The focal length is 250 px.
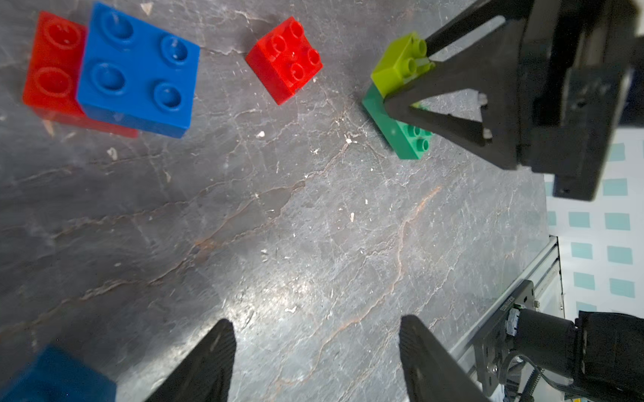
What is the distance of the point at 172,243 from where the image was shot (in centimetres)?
12.1

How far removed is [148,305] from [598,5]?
21.1cm

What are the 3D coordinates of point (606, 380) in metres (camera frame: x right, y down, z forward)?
(0.300, 0.178, 0.280)

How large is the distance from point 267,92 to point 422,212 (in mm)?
181

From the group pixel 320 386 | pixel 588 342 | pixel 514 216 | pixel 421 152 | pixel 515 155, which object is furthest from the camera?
pixel 514 216

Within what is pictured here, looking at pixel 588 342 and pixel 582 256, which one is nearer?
pixel 588 342

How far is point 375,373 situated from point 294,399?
0.076m

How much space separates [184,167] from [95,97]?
5.1 cm

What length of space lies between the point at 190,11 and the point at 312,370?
0.695ft

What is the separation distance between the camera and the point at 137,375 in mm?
113

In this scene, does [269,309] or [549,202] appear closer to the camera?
[269,309]

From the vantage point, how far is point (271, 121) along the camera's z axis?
0.503 ft

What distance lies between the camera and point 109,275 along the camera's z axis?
0.106 m

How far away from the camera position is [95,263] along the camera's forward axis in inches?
4.08

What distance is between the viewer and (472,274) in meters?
0.314

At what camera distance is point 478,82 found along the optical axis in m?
0.111

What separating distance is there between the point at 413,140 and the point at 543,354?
0.323 metres

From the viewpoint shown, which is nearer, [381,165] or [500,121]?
[500,121]

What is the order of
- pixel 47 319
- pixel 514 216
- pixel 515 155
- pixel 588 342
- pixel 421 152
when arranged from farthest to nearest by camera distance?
pixel 514 216
pixel 588 342
pixel 421 152
pixel 515 155
pixel 47 319

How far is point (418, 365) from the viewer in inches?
3.17

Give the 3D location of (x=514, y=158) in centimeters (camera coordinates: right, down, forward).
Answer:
(9.8, -2.0, 13.0)

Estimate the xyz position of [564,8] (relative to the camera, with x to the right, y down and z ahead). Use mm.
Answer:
(91, -68, 94)

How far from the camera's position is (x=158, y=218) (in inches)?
4.61
